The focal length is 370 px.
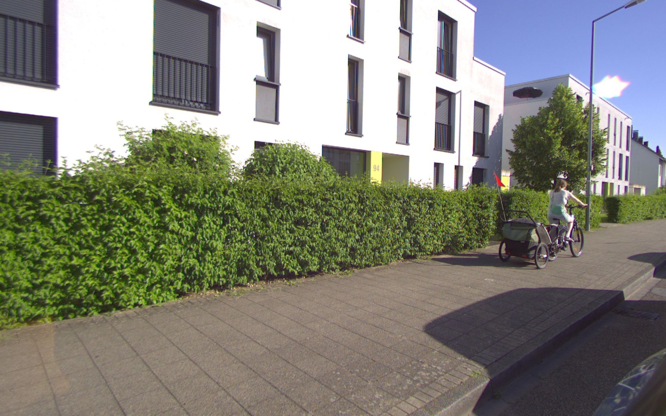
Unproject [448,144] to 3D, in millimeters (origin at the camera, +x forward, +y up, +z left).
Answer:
(15248, 2510, -4685)

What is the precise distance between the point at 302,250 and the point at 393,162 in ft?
29.1

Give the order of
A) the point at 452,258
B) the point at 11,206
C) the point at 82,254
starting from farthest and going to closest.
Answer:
the point at 452,258 → the point at 82,254 → the point at 11,206

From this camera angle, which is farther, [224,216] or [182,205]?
[224,216]

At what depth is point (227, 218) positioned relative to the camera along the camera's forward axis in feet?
16.3

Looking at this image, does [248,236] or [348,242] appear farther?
[348,242]

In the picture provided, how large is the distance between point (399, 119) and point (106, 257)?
10.7 metres

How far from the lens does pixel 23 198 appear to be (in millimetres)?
3568

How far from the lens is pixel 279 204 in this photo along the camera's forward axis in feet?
18.0

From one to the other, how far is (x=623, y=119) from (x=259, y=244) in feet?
133

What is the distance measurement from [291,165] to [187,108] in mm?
3045

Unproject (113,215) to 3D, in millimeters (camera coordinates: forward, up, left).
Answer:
(4004, -77, 2359)

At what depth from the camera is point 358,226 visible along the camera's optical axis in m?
6.52

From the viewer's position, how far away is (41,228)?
3.61 m

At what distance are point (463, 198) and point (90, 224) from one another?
7564 millimetres

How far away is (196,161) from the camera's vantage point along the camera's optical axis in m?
5.02

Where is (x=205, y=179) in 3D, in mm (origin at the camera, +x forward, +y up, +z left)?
(4975, 369, 1698)

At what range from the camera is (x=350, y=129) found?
11.6m

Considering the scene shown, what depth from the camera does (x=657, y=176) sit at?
4891 centimetres

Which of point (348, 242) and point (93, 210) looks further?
point (348, 242)

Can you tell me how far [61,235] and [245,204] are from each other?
2.06 meters

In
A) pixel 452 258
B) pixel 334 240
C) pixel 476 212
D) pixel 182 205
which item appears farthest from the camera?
pixel 476 212

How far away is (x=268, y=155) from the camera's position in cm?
668
